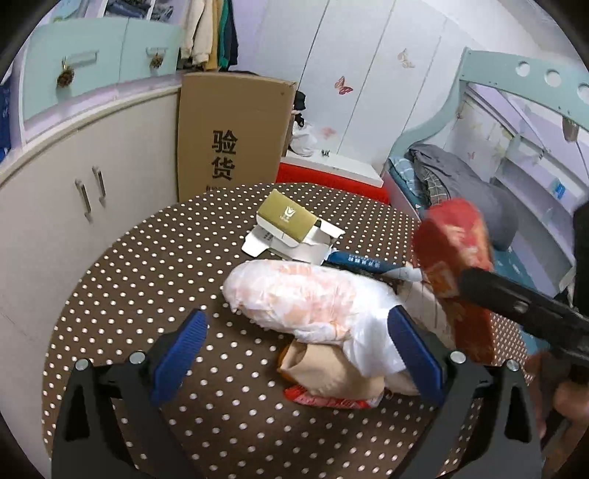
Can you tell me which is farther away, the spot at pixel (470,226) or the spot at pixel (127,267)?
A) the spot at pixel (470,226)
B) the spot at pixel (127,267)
B
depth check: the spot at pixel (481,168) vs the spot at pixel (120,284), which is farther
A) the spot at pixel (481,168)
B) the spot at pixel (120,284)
A
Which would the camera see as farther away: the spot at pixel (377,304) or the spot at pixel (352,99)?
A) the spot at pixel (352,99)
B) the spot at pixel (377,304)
A
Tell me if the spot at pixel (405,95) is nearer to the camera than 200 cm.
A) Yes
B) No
A
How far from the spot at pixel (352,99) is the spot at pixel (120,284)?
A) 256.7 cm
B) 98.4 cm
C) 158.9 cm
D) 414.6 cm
C
